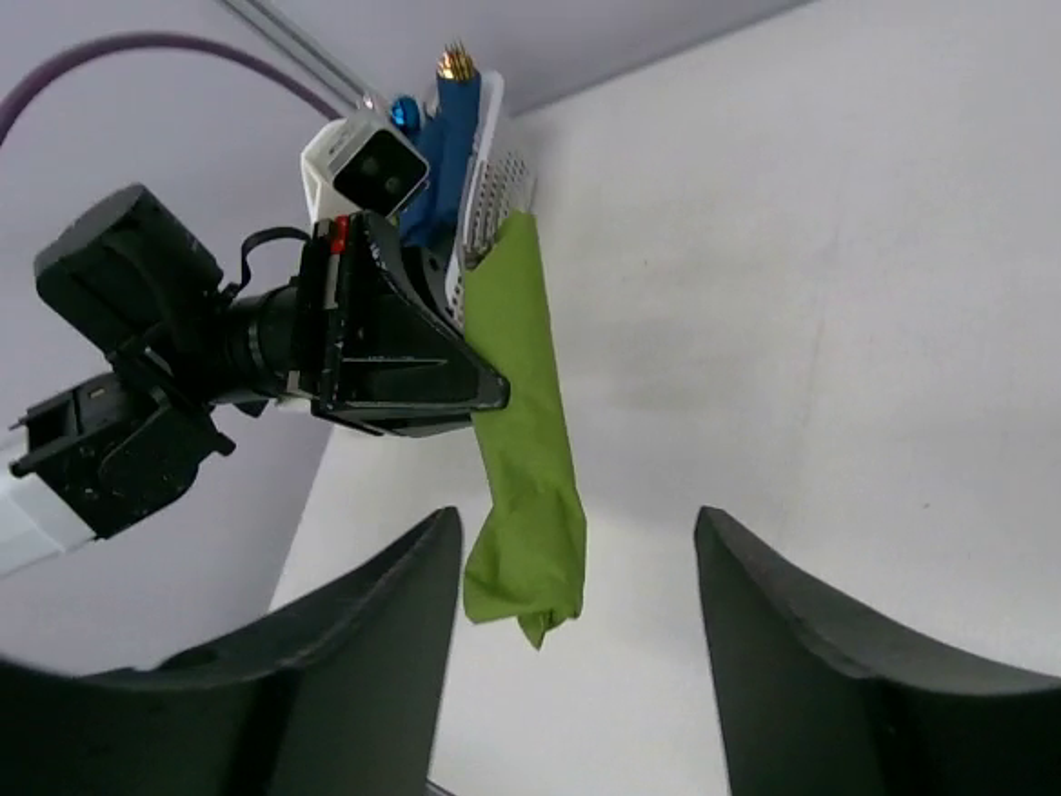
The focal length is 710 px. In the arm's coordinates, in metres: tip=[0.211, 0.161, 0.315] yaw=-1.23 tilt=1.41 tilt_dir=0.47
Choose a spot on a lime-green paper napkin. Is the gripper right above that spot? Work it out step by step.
Lime-green paper napkin: at (527, 562)
Going straight down, the gripper lands at: (943, 697)
Error right in the image ≈ -0.093 m
Error up in the image ≈ 0.034 m
Image right, in the arm's axes = (cos(yaw), sin(yaw)) = (cos(-1.23), sin(-1.23)) = (0.334, -0.942)
Image up, in the arm's axes = (-sin(yaw), cos(yaw)) = (0.942, 0.334)
Move = error right × image right + error up × image up = -0.093 × (0.334, -0.942) + 0.034 × (0.942, 0.334) = (0.001, 0.099) m
Goal = tip + move = (0.211, 0.161) + (0.001, 0.099) = (0.212, 0.260) m
Length of the move = √(0.001² + 0.099²) = 0.099 m
Lined up (within 0.02 m)? 0.099 ≥ 0.02, so no
